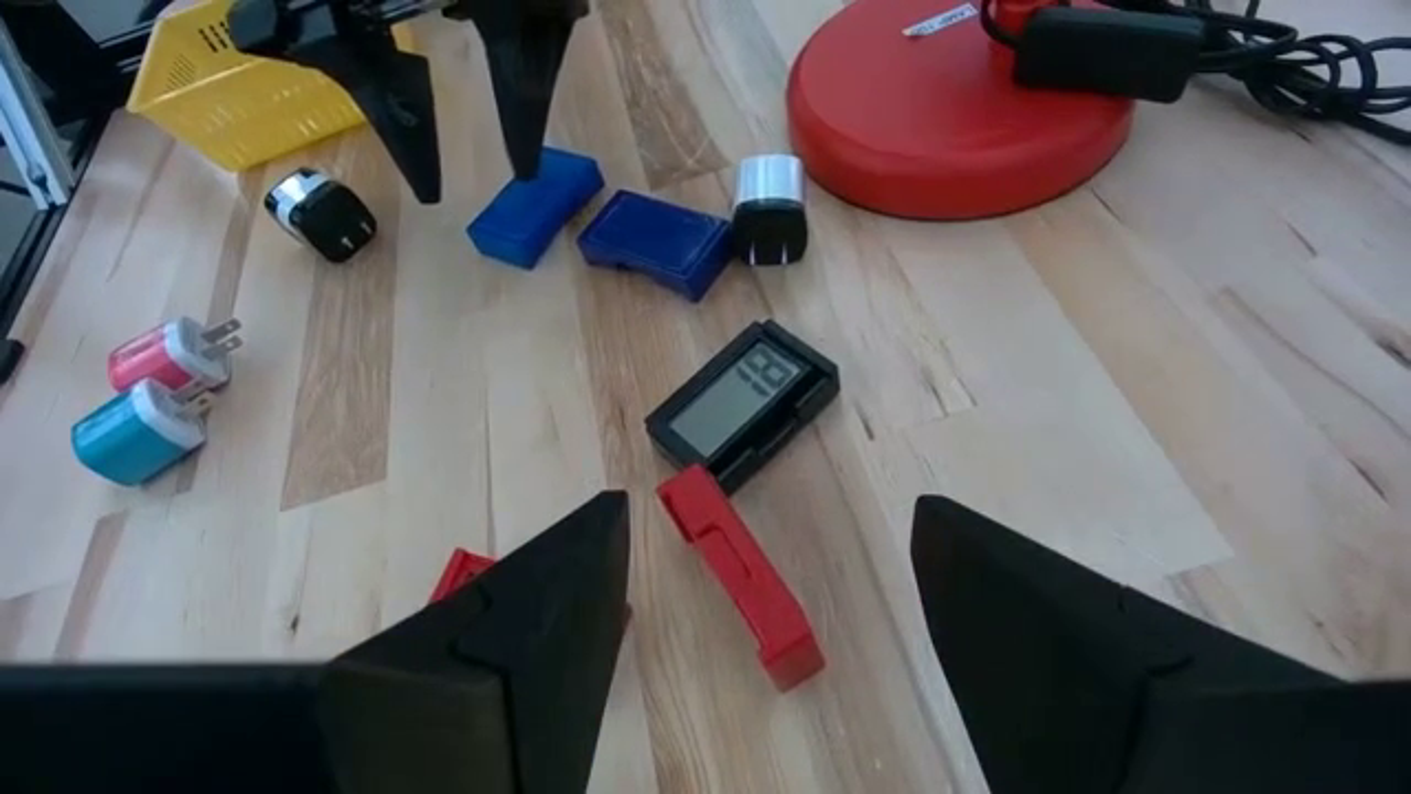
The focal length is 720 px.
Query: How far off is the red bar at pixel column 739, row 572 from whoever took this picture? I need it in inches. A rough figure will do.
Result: The camera is 8 inches from the red bar at pixel column 739, row 572.
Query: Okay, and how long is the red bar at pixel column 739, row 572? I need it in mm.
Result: It's 67 millimeters long.
